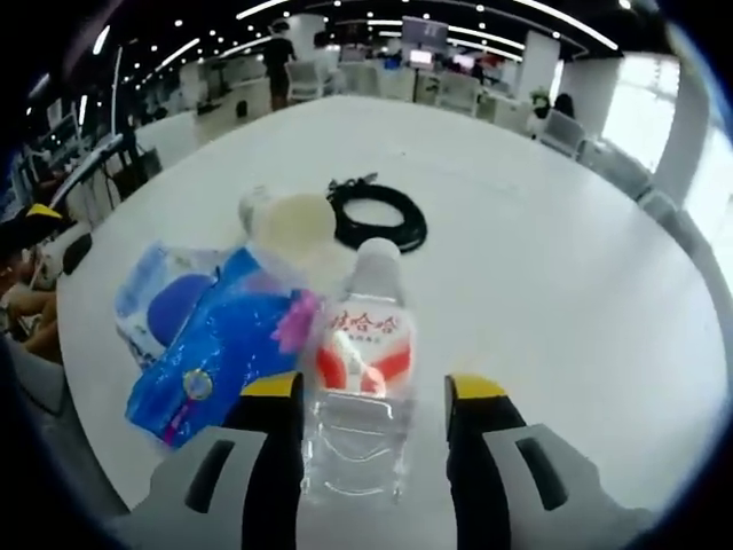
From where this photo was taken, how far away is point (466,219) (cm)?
Roughly 27 cm.
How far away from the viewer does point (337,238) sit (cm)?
Roughly 23 cm.
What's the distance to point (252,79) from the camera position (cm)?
Roughly 307 cm.
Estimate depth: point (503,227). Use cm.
Roughly 27 cm.
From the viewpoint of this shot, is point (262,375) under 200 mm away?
Yes.
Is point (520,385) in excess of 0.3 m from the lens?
No.
